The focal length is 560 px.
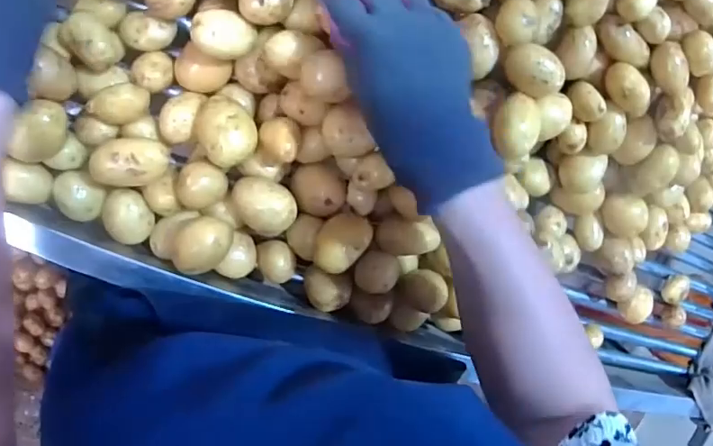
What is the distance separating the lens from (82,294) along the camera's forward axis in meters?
0.394

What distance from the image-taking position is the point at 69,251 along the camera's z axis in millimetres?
386

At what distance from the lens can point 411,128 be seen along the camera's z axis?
32.3 cm

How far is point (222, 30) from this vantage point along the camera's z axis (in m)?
0.356

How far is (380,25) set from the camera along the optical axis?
319 mm

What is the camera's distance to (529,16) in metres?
0.357

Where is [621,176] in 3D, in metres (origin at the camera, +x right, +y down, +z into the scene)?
(0.269, -0.041, 0.512)

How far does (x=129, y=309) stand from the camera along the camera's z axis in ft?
1.225

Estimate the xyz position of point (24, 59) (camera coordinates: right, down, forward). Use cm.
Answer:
(-18.8, -9.0, 26.5)

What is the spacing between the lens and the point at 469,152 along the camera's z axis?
326 mm

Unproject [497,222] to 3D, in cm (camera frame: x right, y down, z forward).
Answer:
(8.4, 0.1, 32.5)

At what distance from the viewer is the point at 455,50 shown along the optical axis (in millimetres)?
332
